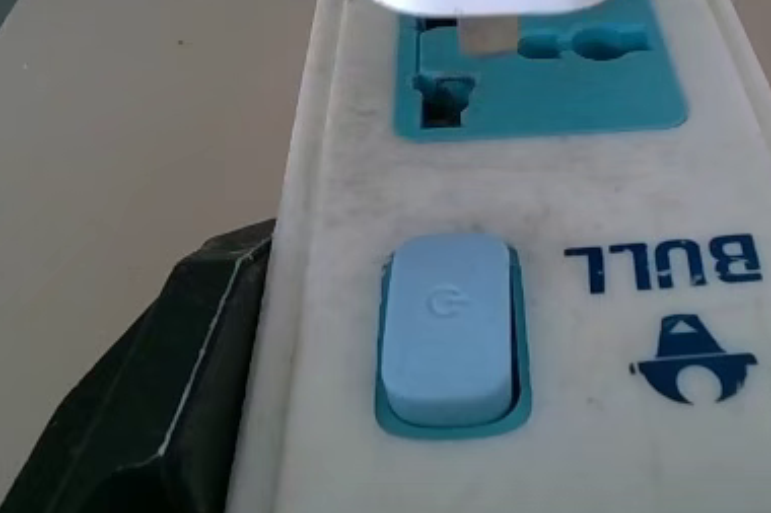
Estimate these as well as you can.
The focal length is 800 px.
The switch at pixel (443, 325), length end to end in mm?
17
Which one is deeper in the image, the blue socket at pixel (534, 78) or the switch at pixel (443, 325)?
blue socket
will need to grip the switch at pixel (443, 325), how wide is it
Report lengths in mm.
11
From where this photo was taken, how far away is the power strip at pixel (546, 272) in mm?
76
